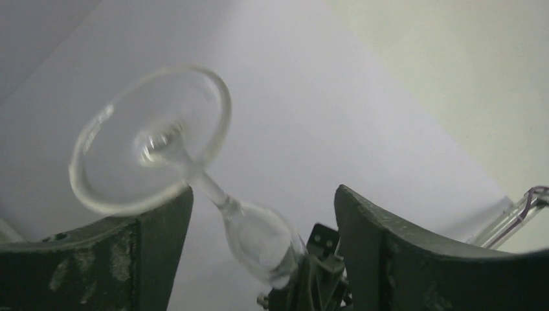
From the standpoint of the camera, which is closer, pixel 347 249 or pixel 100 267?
pixel 100 267

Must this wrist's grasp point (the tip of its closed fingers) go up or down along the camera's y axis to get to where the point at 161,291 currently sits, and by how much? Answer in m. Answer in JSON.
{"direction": "down", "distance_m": 0.035}

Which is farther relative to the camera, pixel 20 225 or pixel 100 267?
pixel 20 225

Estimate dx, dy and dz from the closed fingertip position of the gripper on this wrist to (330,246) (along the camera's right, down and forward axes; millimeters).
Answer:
(84, 104, 231)

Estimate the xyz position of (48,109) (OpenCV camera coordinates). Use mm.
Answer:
(-521, -109, 638)

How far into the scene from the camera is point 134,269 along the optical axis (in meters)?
0.09

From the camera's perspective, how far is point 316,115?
64.5 centimetres

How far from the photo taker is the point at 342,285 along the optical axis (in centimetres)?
32.4

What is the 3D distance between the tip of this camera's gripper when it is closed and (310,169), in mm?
510

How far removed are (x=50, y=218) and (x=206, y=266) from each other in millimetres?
385

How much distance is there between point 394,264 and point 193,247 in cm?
65.4

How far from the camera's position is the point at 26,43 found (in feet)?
1.85

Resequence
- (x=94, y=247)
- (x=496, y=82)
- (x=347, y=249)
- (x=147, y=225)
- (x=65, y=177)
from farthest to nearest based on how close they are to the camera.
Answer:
(x=496, y=82) → (x=65, y=177) → (x=347, y=249) → (x=147, y=225) → (x=94, y=247)

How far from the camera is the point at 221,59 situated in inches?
25.02

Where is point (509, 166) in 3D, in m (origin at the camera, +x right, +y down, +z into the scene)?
(0.654, 0.025, 0.767)

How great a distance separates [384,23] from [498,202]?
1.738 ft

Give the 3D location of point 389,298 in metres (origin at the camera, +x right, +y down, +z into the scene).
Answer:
(0.032, 0.039, 0.077)

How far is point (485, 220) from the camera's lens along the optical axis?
66.0cm

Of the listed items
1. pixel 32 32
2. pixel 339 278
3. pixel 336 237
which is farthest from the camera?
pixel 32 32

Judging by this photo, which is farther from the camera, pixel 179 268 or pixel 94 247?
pixel 179 268

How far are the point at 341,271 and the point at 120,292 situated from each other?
0.28 metres

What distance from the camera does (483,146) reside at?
2.502 ft

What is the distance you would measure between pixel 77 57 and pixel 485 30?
1.03 meters

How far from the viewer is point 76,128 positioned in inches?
25.23

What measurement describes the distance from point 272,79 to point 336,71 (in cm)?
15.0

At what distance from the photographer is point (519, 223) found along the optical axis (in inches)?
24.61

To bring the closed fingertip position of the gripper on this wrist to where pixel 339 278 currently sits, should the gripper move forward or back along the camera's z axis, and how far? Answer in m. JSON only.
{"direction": "forward", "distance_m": 0.165}
